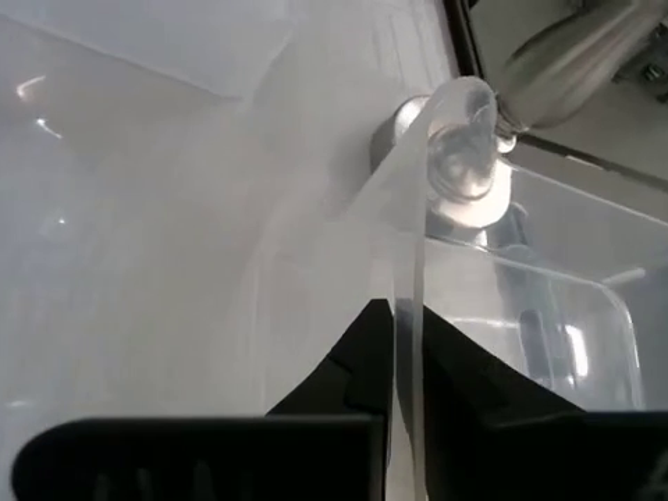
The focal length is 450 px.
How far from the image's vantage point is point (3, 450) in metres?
0.210

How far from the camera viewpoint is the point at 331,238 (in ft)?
1.085

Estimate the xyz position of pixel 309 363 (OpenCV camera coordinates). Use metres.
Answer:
(-0.015, 0.071, 0.287)

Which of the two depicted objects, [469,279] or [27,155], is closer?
[27,155]

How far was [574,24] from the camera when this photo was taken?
256 mm

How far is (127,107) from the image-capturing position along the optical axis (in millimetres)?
299

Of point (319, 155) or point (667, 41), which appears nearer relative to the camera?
point (319, 155)

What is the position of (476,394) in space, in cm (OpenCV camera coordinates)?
(2.0, 2.0, 6.3)

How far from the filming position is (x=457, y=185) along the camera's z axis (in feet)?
1.155

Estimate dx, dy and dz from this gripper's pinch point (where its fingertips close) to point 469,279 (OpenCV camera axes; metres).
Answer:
(0.094, 0.005, 0.259)

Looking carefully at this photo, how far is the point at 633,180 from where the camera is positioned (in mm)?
2387

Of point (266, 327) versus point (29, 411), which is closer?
point (29, 411)

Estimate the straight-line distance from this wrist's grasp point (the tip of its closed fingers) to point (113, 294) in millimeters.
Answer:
199

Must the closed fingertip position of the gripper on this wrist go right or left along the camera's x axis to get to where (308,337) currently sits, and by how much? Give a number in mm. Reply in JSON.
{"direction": "left", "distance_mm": 33}

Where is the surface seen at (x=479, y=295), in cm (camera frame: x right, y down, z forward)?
(11.9, 3.7, 36.6)

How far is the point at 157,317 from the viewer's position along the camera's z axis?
25.9 cm

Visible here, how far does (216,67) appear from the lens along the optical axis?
34.3 centimetres

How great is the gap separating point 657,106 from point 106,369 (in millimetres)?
3596

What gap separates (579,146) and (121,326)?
2.472 metres

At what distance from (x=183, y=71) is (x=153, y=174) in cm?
8.9

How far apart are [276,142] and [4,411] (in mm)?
226

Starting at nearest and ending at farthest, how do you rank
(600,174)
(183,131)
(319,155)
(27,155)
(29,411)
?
(29,411), (27,155), (183,131), (319,155), (600,174)

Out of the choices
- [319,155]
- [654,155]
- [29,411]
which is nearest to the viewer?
[29,411]

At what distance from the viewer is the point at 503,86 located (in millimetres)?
299

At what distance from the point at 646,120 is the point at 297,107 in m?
3.146

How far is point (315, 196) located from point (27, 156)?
0.175 metres

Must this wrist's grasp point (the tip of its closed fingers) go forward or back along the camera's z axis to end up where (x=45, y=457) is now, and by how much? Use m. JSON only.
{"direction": "back", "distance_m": 0.072}
